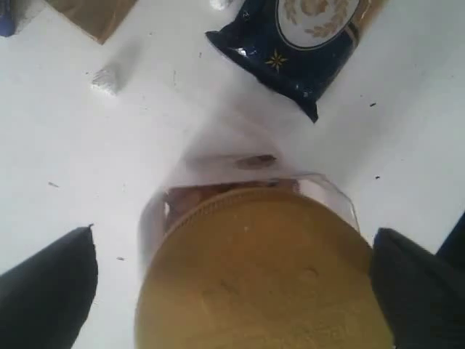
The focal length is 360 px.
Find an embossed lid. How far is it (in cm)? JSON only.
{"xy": [260, 268], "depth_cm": 11.8}
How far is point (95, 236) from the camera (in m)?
0.28
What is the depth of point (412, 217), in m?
0.29
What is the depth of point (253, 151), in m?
0.28
